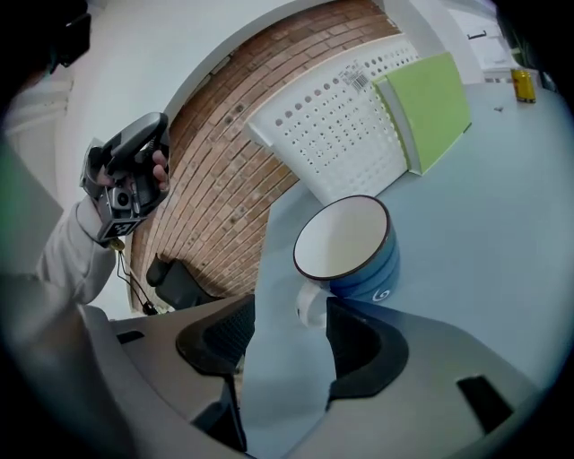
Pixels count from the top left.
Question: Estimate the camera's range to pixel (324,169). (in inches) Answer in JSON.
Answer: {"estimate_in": 7.4}

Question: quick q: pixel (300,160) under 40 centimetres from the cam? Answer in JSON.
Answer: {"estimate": true}

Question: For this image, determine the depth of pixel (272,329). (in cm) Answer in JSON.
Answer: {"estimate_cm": 19.4}

